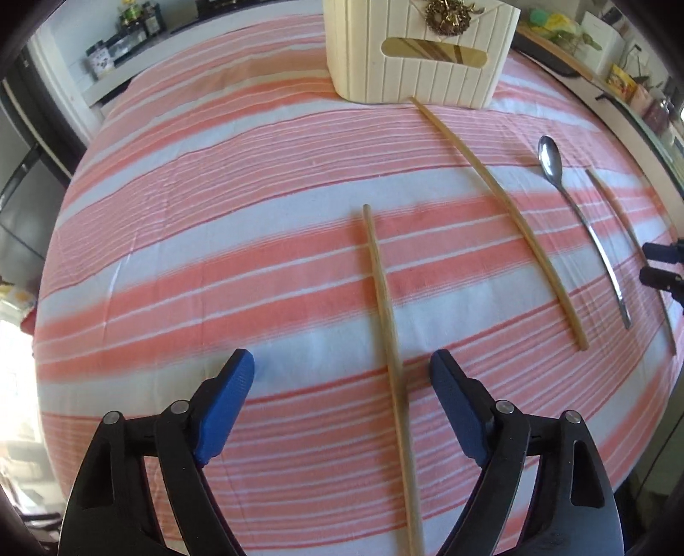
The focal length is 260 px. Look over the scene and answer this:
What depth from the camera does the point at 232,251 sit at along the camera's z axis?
0.138m

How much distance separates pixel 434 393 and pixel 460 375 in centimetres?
2.7

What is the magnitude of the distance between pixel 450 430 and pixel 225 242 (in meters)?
0.154

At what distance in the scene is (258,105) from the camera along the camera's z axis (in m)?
0.191

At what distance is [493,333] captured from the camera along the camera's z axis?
0.118 meters

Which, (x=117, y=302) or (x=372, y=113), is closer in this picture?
(x=117, y=302)

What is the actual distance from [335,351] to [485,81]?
0.258 m

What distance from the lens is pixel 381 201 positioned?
0.148 metres

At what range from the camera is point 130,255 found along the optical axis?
0.140 m

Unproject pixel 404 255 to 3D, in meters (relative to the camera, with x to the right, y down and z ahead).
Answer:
(0.034, -0.014, 0.135)

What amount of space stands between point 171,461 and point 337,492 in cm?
8.0

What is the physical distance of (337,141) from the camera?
0.168 metres

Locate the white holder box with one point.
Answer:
[419, 60]

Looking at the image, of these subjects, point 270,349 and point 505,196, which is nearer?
point 270,349

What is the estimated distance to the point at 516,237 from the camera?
138 mm

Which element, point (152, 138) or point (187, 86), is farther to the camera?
point (187, 86)

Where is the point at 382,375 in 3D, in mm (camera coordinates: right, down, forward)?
(19, 42, 113)

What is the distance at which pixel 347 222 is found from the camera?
14.3 cm

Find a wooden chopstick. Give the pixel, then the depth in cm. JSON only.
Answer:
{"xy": [385, 308], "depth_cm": 12.5}
